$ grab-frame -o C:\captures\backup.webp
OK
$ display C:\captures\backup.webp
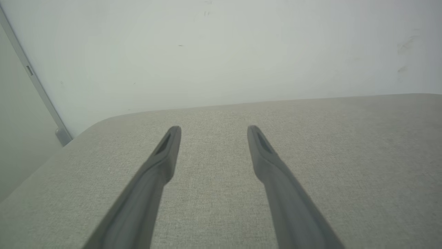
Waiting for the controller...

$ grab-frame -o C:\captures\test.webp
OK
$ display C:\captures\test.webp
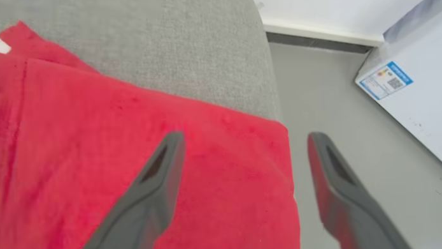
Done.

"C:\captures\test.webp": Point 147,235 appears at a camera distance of 76 mm.
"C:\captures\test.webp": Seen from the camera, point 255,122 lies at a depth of 241 mm.
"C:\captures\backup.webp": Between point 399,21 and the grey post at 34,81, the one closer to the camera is point 399,21.
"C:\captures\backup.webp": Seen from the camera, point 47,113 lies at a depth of 717 mm.
